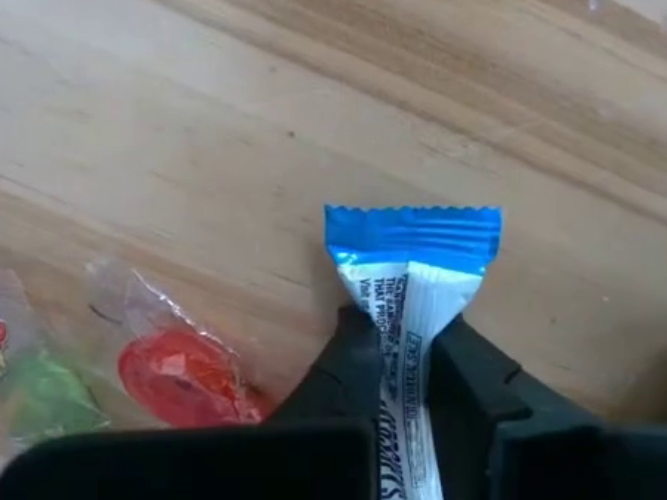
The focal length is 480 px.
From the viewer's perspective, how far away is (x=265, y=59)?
0.089 meters

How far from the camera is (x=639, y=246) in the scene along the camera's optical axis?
0.311ft

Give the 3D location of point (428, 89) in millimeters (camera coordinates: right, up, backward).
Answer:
(18, 30, -87)

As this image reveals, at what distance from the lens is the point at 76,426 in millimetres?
131

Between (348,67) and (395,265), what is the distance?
0.125 ft

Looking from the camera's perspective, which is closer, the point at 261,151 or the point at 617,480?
the point at 617,480

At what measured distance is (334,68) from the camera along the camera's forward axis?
88 mm

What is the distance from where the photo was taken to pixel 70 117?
0.317 ft

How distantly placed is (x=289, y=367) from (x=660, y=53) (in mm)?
99

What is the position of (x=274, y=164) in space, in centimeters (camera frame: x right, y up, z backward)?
(-1.2, 1.7, -9.6)

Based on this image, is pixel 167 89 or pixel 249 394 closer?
pixel 167 89

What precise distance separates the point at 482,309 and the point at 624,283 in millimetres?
30

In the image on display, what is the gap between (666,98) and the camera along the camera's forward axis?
0.083 meters

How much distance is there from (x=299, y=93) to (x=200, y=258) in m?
0.042

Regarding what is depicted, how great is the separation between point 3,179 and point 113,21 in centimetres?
4.2

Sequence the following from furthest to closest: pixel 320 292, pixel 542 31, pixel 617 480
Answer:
pixel 320 292
pixel 542 31
pixel 617 480

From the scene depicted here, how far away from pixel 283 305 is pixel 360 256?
0.025 metres

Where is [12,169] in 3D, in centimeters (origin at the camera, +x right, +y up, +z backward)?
(-6.6, 1.7, -10.3)

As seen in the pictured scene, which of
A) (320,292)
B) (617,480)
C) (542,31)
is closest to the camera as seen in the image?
(617,480)

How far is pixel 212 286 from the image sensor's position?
0.109 meters

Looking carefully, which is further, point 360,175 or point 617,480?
point 360,175

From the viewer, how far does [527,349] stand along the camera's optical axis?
0.108m

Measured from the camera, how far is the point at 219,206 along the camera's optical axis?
101 mm
